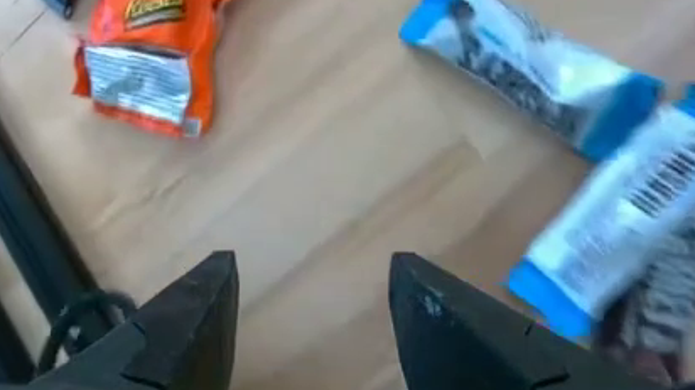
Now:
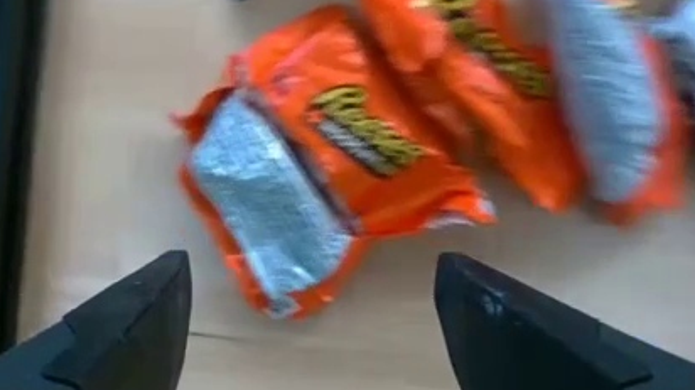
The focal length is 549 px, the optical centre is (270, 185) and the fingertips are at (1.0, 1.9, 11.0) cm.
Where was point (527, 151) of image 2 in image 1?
out of view
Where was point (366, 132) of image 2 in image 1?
[155, 6]
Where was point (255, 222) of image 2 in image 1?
[141, 93]
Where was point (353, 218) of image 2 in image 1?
[182, 51]
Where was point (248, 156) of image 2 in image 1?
[112, 68]
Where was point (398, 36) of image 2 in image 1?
out of view
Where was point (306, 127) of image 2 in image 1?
[130, 31]
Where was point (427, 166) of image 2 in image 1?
out of view
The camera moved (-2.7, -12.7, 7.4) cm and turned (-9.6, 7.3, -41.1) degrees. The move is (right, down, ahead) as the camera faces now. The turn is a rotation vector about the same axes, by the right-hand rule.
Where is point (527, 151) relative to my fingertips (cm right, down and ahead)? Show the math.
In image 1: out of view, so can't triangulate
Depth by eye ≈ 14.1 cm
Right of the camera = (x - centre x) · depth / focal length = (527 - 270) · 14.1 / 549 = 6.6 cm
Down from the camera = (y - centre y) · depth / focal length = (151 - 185) · 14.1 / 549 = -0.9 cm
Offset = (right, down, depth) - fingertips = (6.6, -0.9, 14.1) - (1.0, 1.9, 11.0) = (5.6, -2.8, 3.1) cm
Between the fingers? no
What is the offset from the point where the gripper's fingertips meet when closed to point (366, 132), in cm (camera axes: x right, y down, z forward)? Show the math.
In image 1: (155, 6)
Lens distortion: small
Without the rotation = (155, 6) rotated by (9.6, -7.3, 41.1) degrees = (271, -161)
Shift in y = -161 - 132 = -293 px
Pixels from centre = -161 - 185 = -346 px
Depth = (focal length · move down - pixels from centre · move ahead) / shift = (549 · (-12.7) - (-346) · 7.4) / (-293) = (-6972.3 - (-2560.4)) / (-293) = -4411.9 / (-293) = 15.1 cm
Right of the camera = (x - centre x) · depth / focal length = (366 - 270) · 15.1 / 549 = 2.6 cm
Down from the camera = (y - centre y) · depth / focal length = (132 - 185) · 15.1 / 549 = -1.5 cm
Offset = (right, down, depth) - fingertips = (2.6, -1.5, 15.1) - (1.0, 1.9, 11.0) = (1.6, -3.4, 4.1) cm
Between the fingers? no
